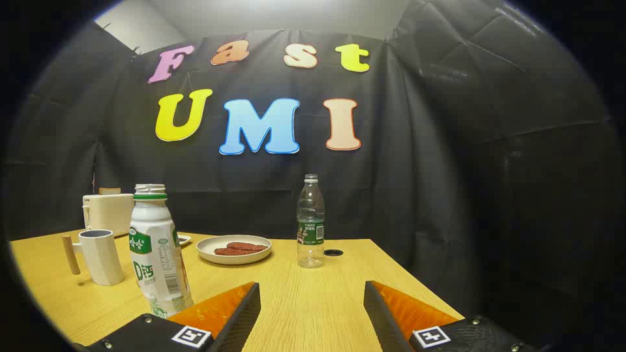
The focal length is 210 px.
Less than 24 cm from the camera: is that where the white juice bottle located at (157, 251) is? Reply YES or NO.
YES.
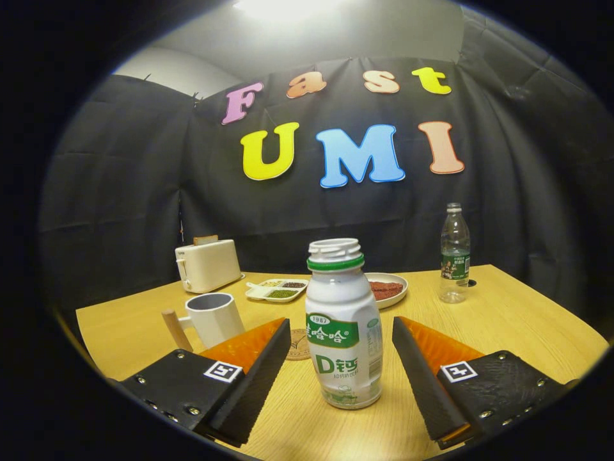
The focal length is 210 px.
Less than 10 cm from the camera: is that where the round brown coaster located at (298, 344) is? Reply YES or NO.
NO.
